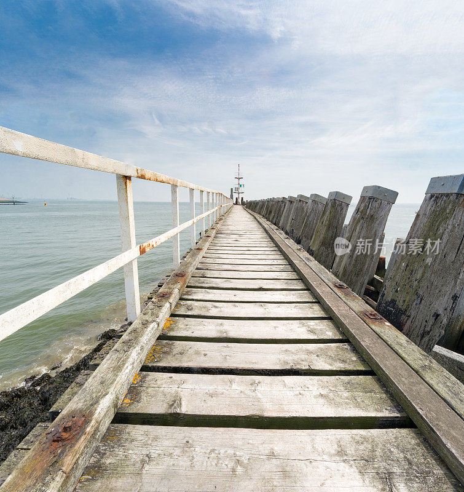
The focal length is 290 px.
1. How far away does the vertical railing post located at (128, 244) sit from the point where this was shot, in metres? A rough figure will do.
It's about 1.95 metres away.
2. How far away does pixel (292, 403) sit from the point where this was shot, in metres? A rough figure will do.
It's about 1.49 metres away.
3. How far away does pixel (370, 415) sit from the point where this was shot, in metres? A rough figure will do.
It's about 1.42 metres away.
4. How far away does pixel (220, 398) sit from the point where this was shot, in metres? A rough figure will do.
It's about 1.50 metres away.
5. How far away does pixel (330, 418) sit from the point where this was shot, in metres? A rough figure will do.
It's about 1.42 metres away.
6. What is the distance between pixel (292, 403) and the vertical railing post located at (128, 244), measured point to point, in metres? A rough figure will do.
About 1.36 metres.
